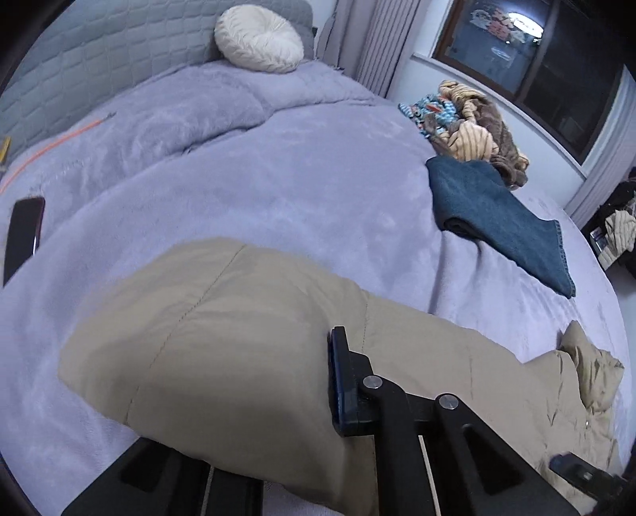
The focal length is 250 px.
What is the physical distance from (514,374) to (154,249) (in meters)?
0.312

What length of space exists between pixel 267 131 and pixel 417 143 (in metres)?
0.336

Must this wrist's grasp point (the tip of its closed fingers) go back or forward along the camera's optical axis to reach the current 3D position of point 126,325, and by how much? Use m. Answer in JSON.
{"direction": "back", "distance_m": 0.040}

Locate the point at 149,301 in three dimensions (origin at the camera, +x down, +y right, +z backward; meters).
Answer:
(0.016, -0.088, -0.104)

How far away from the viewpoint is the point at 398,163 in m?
0.366

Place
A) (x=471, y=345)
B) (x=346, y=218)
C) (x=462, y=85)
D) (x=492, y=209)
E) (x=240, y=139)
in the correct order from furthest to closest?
1. (x=462, y=85)
2. (x=492, y=209)
3. (x=240, y=139)
4. (x=346, y=218)
5. (x=471, y=345)

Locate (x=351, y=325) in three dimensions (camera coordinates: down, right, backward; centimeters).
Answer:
(3.2, 1.9, -13.6)

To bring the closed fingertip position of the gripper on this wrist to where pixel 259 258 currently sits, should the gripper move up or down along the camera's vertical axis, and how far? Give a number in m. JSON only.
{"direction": "up", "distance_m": 0.042}

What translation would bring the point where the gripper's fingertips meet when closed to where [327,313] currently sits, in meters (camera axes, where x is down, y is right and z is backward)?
(-0.010, 0.005, -0.004)

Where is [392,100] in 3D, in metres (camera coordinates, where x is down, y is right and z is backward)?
(-1.165, 0.502, -1.326)

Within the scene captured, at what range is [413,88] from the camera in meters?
1.206

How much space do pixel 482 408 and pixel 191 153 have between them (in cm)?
37.1

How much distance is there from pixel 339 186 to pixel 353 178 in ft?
0.105

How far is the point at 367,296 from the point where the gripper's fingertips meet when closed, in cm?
5.3

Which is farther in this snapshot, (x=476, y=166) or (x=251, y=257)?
(x=476, y=166)

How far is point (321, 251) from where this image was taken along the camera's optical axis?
0.213 meters

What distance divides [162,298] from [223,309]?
0.114ft

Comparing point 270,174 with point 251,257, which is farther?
point 270,174

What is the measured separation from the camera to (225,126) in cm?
41.3

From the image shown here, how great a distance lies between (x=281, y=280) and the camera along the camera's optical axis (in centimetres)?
14.4

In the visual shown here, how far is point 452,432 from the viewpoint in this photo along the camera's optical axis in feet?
0.166

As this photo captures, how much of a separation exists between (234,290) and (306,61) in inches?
52.64

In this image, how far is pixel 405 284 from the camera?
21.5cm

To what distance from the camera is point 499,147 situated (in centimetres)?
44.2

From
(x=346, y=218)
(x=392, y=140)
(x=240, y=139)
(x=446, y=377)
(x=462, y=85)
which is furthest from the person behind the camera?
(x=462, y=85)

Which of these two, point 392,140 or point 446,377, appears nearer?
point 446,377

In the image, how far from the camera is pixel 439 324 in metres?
0.161
